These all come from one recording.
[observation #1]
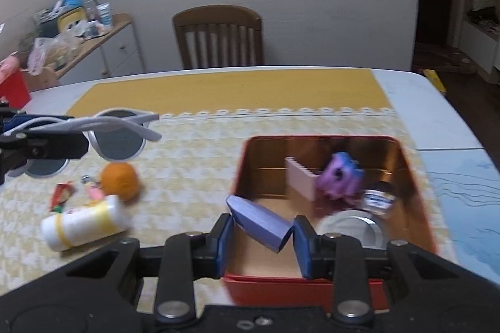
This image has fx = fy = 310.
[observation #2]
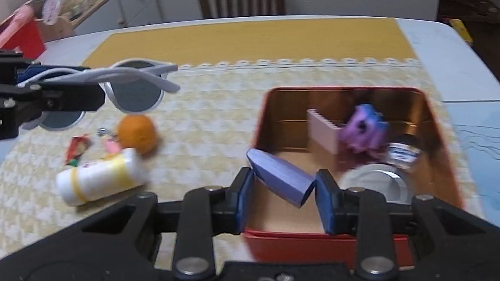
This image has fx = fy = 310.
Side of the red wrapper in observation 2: left.
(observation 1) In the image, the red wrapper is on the left.
